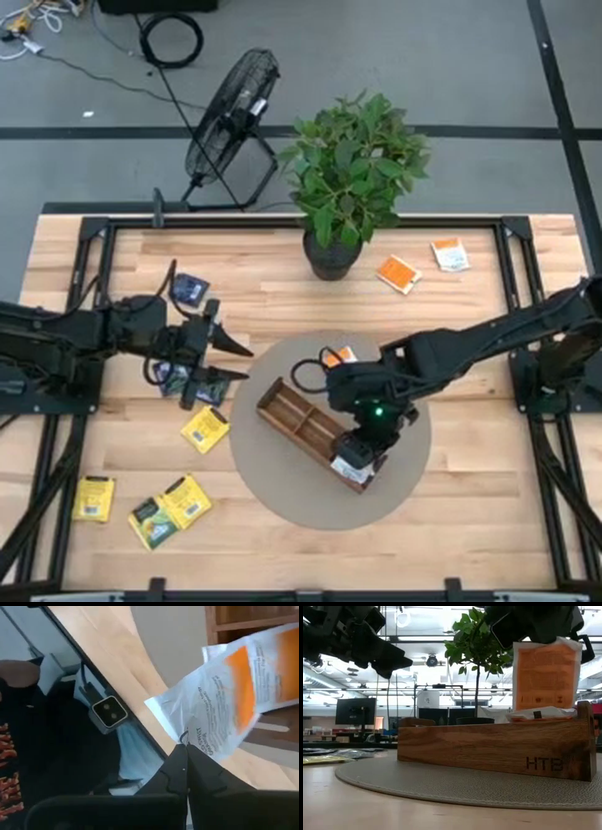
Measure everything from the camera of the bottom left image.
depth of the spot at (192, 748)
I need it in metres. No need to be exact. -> 0.10 metres
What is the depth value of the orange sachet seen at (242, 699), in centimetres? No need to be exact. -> 13 centimetres
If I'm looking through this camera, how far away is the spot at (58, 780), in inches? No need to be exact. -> 22 inches
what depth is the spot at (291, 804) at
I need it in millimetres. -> 33 millimetres
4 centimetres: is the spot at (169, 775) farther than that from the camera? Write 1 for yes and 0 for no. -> 1
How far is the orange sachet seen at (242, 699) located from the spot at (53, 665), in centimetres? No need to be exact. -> 83 centimetres
